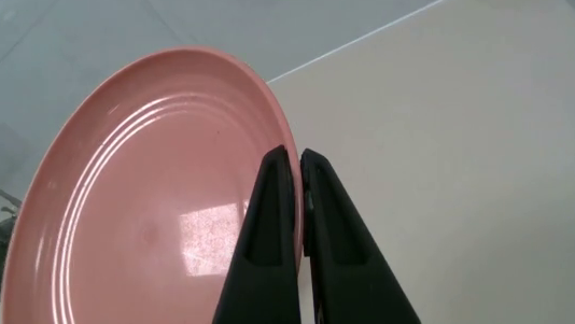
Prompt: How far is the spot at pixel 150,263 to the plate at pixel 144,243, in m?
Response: approximately 0.010 m

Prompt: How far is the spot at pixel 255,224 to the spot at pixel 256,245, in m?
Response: approximately 0.007 m

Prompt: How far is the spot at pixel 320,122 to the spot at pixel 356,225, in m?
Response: approximately 0.467 m

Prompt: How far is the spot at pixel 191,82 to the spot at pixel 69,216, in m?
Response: approximately 0.094 m

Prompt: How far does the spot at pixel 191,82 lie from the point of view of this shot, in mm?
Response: approximately 161 mm

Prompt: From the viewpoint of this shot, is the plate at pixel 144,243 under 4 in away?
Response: nope

